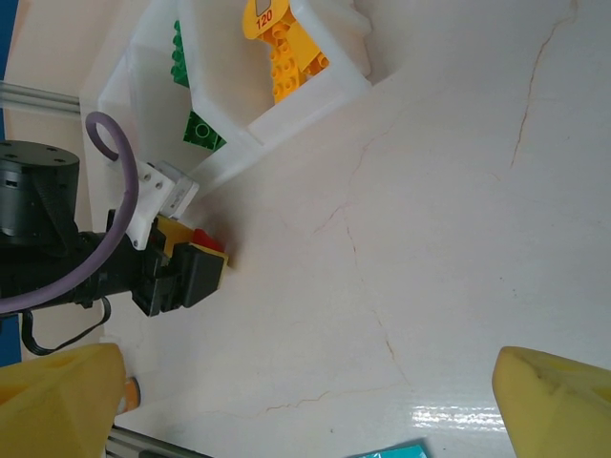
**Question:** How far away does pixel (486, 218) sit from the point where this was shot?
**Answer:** 21.7 centimetres

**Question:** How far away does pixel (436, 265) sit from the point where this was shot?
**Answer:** 23.9 centimetres

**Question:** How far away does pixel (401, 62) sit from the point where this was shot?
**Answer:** 25.3 centimetres

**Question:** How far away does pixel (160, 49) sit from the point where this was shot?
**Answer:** 38.0 centimetres

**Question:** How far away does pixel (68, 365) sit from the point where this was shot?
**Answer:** 7.7 centimetres

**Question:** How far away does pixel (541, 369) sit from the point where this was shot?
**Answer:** 7.7 centimetres

